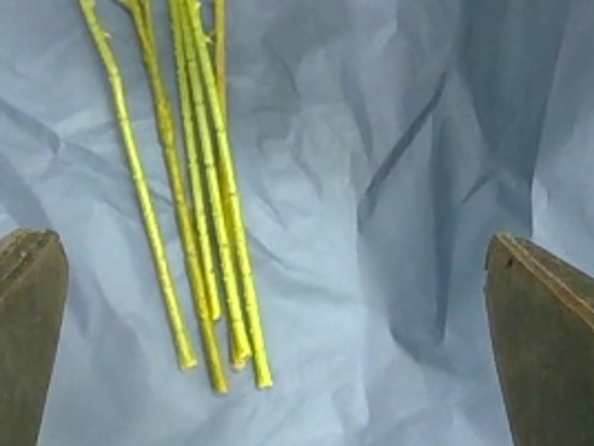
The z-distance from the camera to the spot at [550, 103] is 14.6 inches.
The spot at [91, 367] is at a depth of 15.8 inches.
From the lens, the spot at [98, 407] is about 15.7 inches away.
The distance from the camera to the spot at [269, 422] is 16.1 inches.
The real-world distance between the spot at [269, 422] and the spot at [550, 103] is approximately 7.5 inches.
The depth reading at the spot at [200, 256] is 16.4 inches.
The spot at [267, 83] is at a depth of 17.2 inches.
